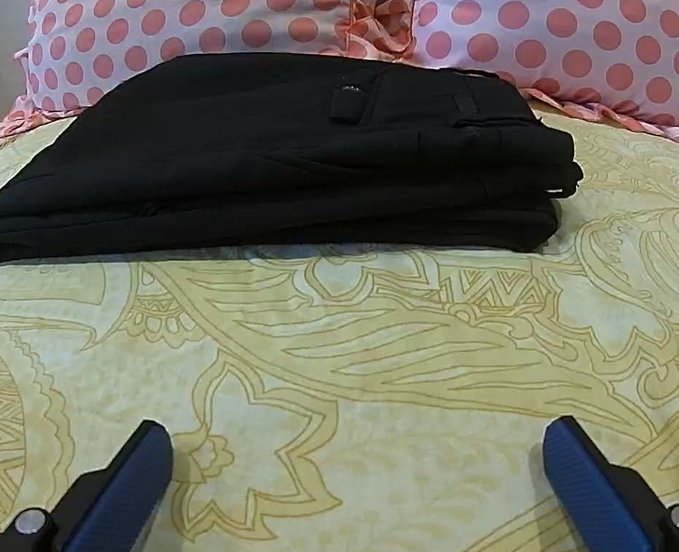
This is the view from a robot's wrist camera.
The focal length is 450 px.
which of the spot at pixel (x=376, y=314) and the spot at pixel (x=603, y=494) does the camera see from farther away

The spot at pixel (x=376, y=314)

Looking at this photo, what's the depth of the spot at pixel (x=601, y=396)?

112 millimeters

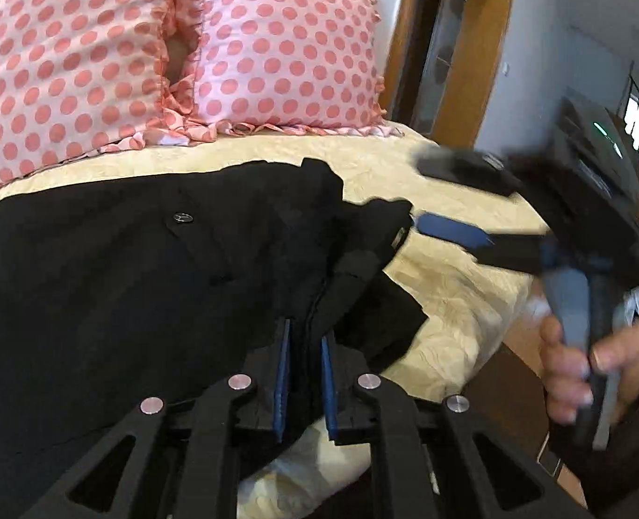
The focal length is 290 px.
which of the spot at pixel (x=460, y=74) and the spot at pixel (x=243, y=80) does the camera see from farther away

The spot at pixel (x=460, y=74)

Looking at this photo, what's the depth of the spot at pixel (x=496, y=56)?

1166 millimeters

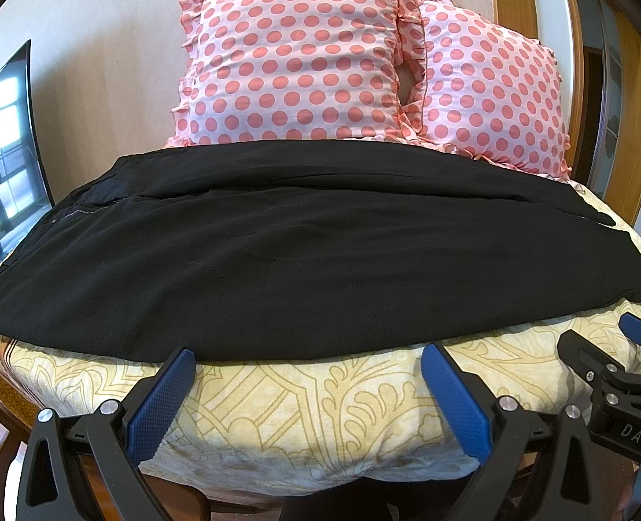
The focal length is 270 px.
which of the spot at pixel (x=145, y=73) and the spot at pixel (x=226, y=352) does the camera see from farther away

The spot at pixel (x=145, y=73)

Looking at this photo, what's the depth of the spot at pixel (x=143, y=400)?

65 millimeters

